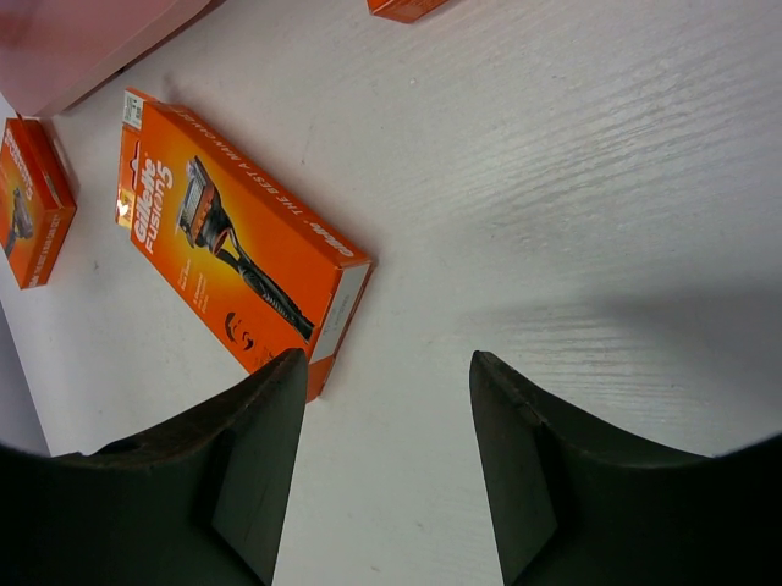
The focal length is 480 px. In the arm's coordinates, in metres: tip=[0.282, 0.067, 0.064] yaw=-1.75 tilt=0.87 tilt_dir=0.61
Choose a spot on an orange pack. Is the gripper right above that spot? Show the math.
Orange pack: pixel (270, 275)
Spot straight below the gripper: (480, 303)
Gap right in the image: about -0.100 m
Gap up in the image: about -0.001 m
Image right, in the arm's axes = (cos(yaw), sin(yaw)) = (cos(-1.75), sin(-1.75)) = (-0.178, -0.984)
Image up, in the arm's axes = (-sin(yaw), cos(yaw)) = (0.984, -0.178)
Move = gap right * image right + gap up * image up = -0.100 * (-0.178, -0.984) + (-0.001) * (0.984, -0.178) = (0.017, 0.099) m
Target = tip + move = (0.282, 0.067) + (0.017, 0.099) = (0.299, 0.166) m
Length of the move = sqrt(0.017^2 + 0.099^2) = 0.100 m
Lined up (within 0.02 m)? 0.100 >= 0.02, so no
